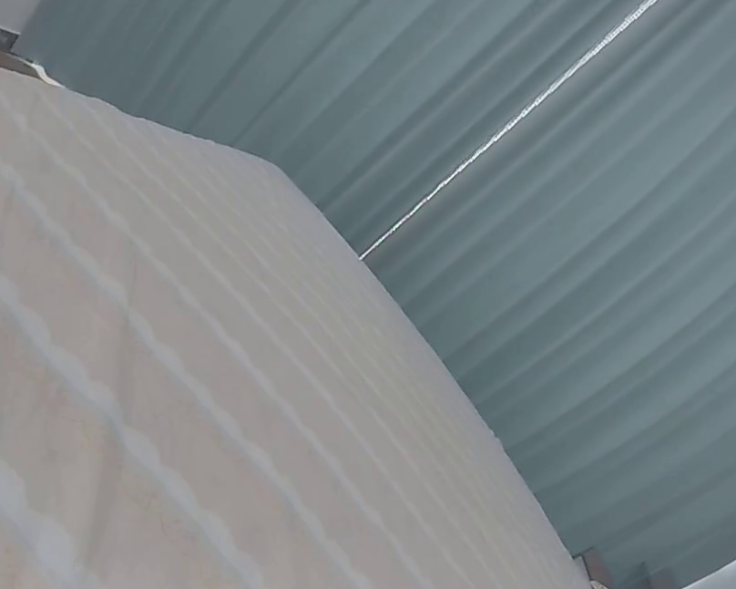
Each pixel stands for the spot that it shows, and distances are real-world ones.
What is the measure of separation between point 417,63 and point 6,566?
163.2 centimetres

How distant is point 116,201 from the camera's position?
0.37 meters

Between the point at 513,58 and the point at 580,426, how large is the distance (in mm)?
1127

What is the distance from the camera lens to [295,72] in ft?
5.04

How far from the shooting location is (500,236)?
151.4cm

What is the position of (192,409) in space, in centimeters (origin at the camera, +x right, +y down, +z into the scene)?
(-10.3, 6.8, 26.4)

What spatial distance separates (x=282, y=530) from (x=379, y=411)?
302mm

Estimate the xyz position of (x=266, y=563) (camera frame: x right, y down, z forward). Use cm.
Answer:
(-4.7, 14.5, 22.6)

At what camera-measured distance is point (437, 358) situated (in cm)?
122.8

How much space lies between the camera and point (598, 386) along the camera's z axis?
5.032ft

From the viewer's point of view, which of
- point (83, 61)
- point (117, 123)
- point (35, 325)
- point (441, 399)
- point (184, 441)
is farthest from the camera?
point (83, 61)

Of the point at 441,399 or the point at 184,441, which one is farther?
the point at 441,399

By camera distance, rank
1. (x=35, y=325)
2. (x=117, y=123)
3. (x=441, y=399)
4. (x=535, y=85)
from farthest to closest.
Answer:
1. (x=535, y=85)
2. (x=441, y=399)
3. (x=117, y=123)
4. (x=35, y=325)

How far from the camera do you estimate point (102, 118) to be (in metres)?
0.50

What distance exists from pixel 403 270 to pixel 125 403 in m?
1.35

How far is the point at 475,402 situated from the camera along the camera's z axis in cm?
156.3

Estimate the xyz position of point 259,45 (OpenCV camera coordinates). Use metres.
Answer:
(-0.304, -0.849, 1.542)

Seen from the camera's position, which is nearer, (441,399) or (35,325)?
(35,325)

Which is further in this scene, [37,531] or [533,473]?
[533,473]

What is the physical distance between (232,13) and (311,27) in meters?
0.29

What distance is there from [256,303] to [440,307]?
44.43 inches

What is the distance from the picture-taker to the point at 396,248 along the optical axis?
1541 millimetres

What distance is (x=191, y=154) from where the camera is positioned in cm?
69.8
